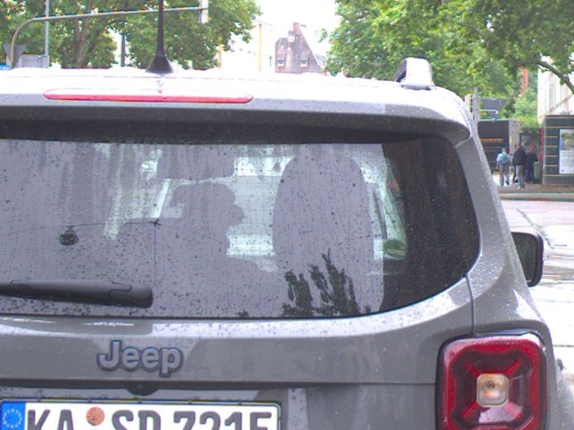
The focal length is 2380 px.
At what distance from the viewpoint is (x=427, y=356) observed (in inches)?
175

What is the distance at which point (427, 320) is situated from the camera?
4414 mm

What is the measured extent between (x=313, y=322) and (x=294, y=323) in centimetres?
5

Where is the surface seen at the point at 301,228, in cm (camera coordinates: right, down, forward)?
(3, 2, 441)

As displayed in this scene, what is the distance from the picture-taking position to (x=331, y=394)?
4.38 meters

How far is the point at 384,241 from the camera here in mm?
4416

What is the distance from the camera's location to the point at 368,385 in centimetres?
433

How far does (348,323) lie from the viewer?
174 inches

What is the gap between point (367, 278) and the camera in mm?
4405

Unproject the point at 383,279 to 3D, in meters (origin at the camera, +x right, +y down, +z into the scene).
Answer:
(0.18, 0.12, 4.50)

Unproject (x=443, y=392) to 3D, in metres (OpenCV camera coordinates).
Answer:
(0.29, 0.32, 4.38)

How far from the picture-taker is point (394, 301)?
175 inches

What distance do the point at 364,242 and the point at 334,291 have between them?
137mm

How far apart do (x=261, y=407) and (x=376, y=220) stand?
41 cm

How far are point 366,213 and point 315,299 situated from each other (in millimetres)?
197

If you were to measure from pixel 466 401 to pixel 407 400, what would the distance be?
0.42ft

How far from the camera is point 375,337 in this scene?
442cm

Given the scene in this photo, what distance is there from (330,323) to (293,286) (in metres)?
0.10
